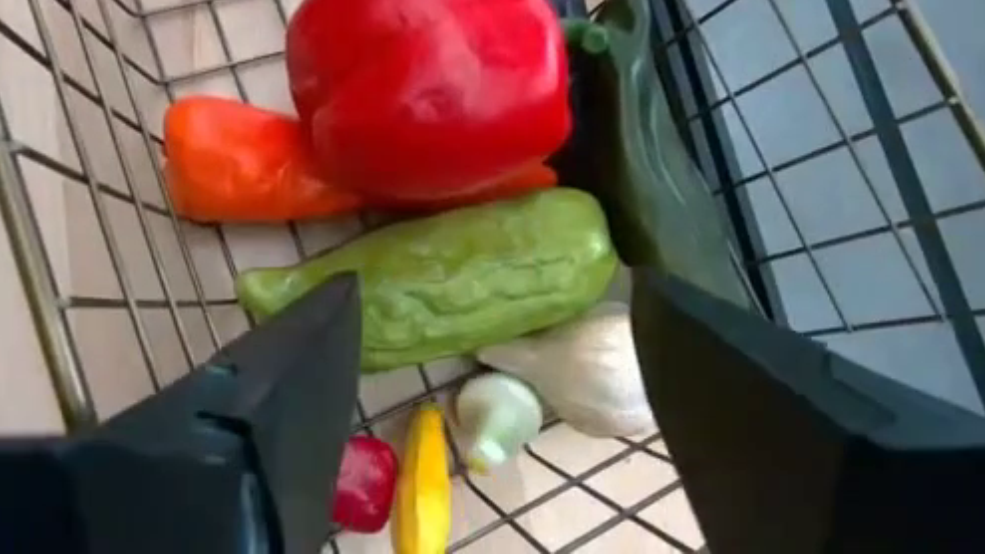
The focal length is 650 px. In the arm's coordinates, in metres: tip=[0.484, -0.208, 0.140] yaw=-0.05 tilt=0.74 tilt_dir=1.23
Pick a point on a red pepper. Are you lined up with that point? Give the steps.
Red pepper: pixel (429, 56)
Spot straight below the gripper: (378, 360)
Error right in the image ≈ 0.000 m
Error up in the image ≈ 0.074 m
Image right, in the arm's axes = (cos(yaw), sin(yaw)) = (cos(-0.05), sin(-0.05)) = (0.999, -0.050)
Image up, in the arm's axes = (-sin(yaw), cos(yaw)) = (0.050, 0.999)
Move = error right × image right + error up × image up = 0.000 × (0.999, -0.050) + 0.074 × (0.050, 0.999) = (0.004, 0.074) m
Target = tip + move = (0.484, -0.208) + (0.004, 0.074) = (0.488, -0.134) m
Length of the move = √(0.004² + 0.074²) = 0.074 m
Lined up (within 0.02 m)? 0.074 ≥ 0.02, so no
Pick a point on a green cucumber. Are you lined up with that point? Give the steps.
Green cucumber: pixel (429, 279)
Spot straight below the gripper: (378, 360)
Error right in the image ≈ 0.014 m
Error up in the image ≈ 0.025 m
Image right, in the arm's axes = (cos(yaw), sin(yaw)) = (cos(-0.05), sin(-0.05)) = (0.999, -0.050)
Image up, in the arm's axes = (-sin(yaw), cos(yaw)) = (0.050, 0.999)
Move = error right × image right + error up × image up = 0.014 × (0.999, -0.050) + 0.025 × (0.050, 0.999) = (0.015, 0.024) m
Target = tip + move = (0.484, -0.208) + (0.015, 0.024) = (0.499, -0.184) m
Length of the move = √(0.015² + 0.024²) = 0.028 m
Lined up (within 0.02 m)? 0.028 ≥ 0.02, so no
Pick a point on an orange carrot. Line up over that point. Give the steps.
Orange carrot: pixel (240, 164)
Spot straight below the gripper: (378, 360)
Error right in the image ≈ -0.047 m
Error up in the image ≈ 0.060 m
Image right, in the arm's axes = (cos(yaw), sin(yaw)) = (cos(-0.05), sin(-0.05)) = (0.999, -0.050)
Image up, in the arm's axes = (-sin(yaw), cos(yaw)) = (0.050, 0.999)
Move = error right × image right + error up × image up = -0.047 × (0.999, -0.050) + 0.060 × (0.050, 0.999) = (-0.044, 0.062) m
Target = tip + move = (0.484, -0.208) + (-0.044, 0.062) = (0.440, -0.146) m
Length of the move = √((-0.044)² + 0.062²) = 0.076 m
Lined up already (within 0.02 m)? 0.076 ≥ 0.02, so no
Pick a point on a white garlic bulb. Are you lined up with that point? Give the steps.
White garlic bulb: pixel (591, 379)
Spot straight below the gripper: (378, 360)
Error right in the image ≈ 0.075 m
Error up in the image ≈ -0.004 m
Image right, in the arm's axes = (cos(yaw), sin(yaw)) = (cos(-0.05), sin(-0.05)) = (0.999, -0.050)
Image up, in the arm's axes = (-sin(yaw), cos(yaw)) = (0.050, 0.999)
Move = error right × image right + error up × image up = 0.075 × (0.999, -0.050) + (-0.004) × (0.050, 0.999) = (0.075, -0.008) m
Target = tip + move = (0.484, -0.208) + (0.075, -0.008) = (0.559, -0.216) m
Length of the move = √(0.075² + (-0.008)²) = 0.075 m
Lined up (within 0.02 m)? 0.075 ≥ 0.02, so no
